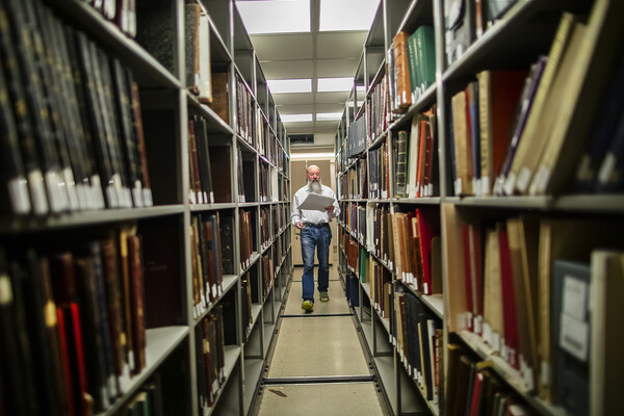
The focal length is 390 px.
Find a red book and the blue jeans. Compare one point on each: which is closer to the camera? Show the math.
Red book: at (509, 302), depth ≈ 100.3 cm
Blue jeans: at (308, 256), depth ≈ 436.4 cm
Comparison: 100.3 < 436.4
Closer to the camera: red book
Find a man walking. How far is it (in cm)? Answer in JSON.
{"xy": [314, 236], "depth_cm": 442.7}
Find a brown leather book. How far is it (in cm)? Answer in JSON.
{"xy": [137, 303], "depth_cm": 101.2}
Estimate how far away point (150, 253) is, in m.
1.337
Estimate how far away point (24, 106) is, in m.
0.702
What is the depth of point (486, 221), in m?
1.273
